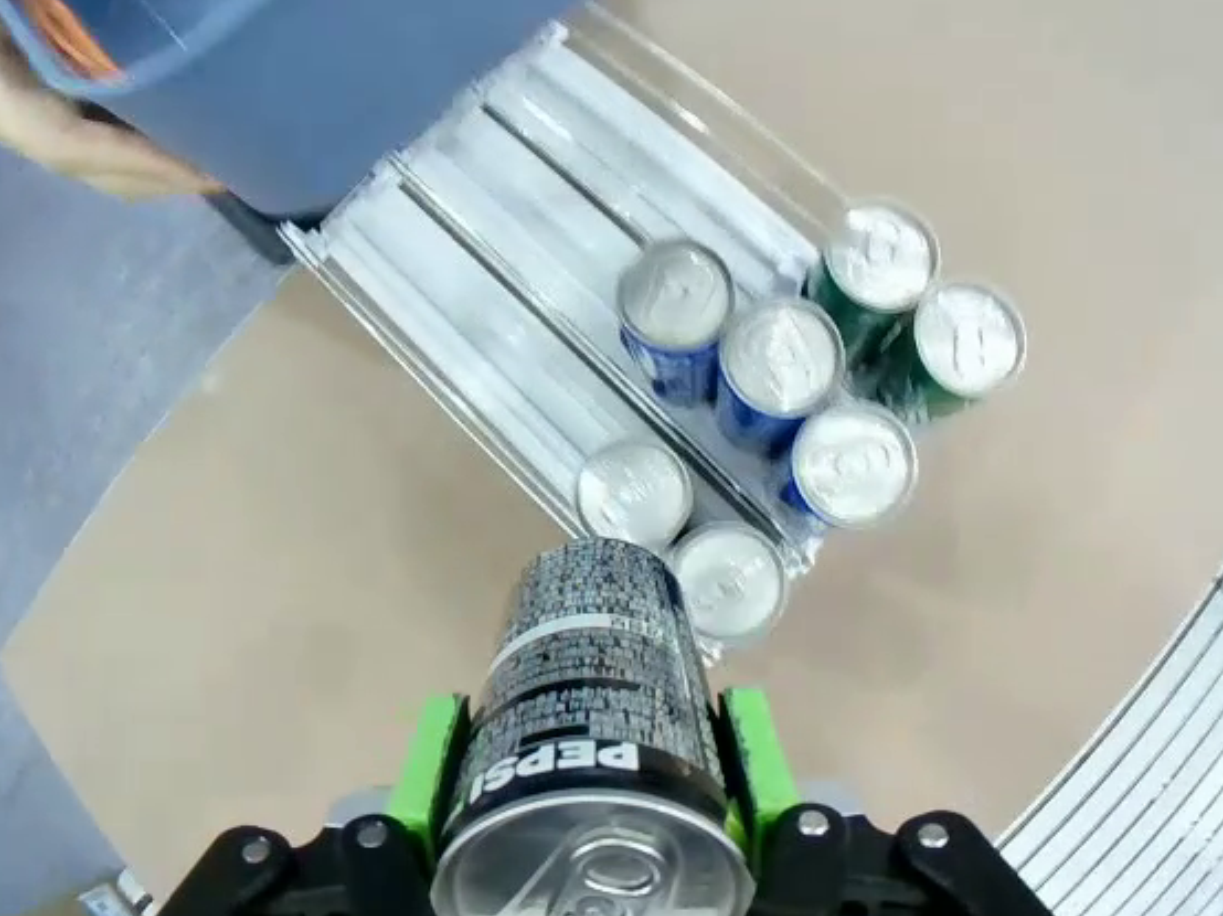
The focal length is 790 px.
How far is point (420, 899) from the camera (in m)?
0.09
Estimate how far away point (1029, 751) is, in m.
0.42
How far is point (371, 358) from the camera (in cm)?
49.6
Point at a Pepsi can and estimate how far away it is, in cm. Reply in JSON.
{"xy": [782, 349], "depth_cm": 32.4}
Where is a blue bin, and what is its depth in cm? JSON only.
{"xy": [281, 67], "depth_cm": 16.3}
